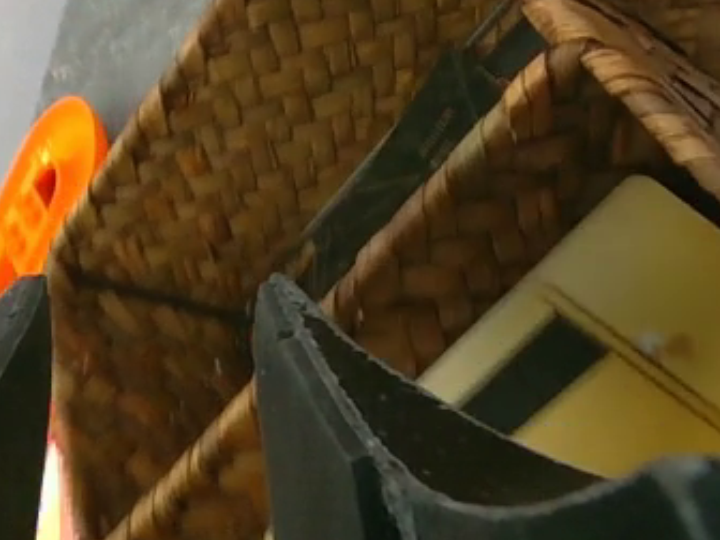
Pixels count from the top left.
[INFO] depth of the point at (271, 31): 23.5 cm
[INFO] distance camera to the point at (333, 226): 27.8 cm
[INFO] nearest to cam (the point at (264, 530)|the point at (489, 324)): The point at (489, 324)
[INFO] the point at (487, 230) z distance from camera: 16.8 cm
